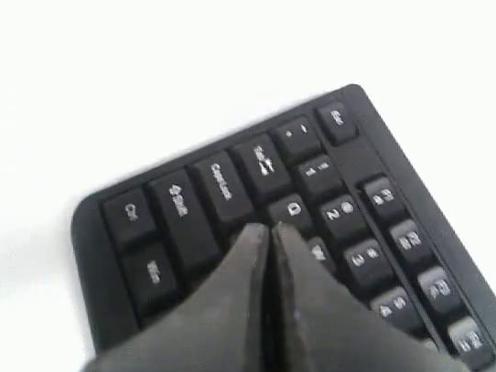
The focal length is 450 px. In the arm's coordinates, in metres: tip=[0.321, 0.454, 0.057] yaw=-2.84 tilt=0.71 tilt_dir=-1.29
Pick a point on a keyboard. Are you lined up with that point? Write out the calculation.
Keyboard: pixel (322, 167)
Going straight down, the gripper lands at: (260, 293)
Offset right in the picture: about 0.025 m
Offset up in the picture: about 0.049 m
Picture right, in the arm's axes = (cos(yaw), sin(yaw)) = (cos(-2.84), sin(-2.84)) = (-0.955, -0.297)
Picture up, in the arm's axes = (-sin(yaw), cos(yaw)) = (0.297, -0.955)
Move = offset right * picture right + offset up * picture up = 0.025 * (-0.955, -0.297) + 0.049 * (0.297, -0.955) = (-0.009, -0.054) m
Goal = tip + move = (0.321, 0.454) + (-0.009, -0.054) = (0.312, 0.400) m
Length of the move = sqrt((-0.009)^2 + (-0.054)^2) = 0.055 m
Lined up (within 0.02 m)? 0.055 >= 0.02, so no
